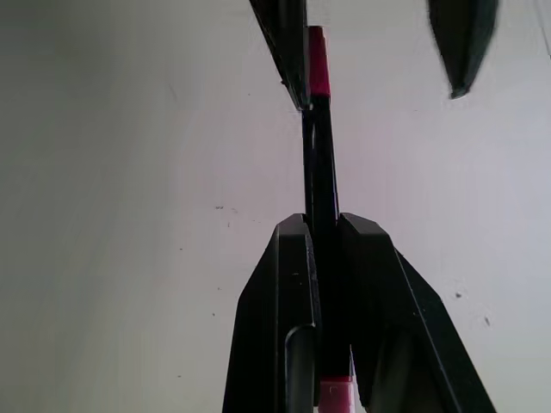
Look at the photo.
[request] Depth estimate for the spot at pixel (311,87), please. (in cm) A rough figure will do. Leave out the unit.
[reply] 10
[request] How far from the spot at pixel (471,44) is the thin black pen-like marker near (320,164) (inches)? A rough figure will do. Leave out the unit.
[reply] 2
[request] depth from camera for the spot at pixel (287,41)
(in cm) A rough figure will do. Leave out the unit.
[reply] 9
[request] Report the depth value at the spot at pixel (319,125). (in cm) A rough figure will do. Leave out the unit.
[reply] 10
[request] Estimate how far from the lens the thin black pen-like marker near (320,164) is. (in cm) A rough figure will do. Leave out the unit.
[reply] 10
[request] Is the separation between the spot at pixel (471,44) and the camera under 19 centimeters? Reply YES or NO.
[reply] YES
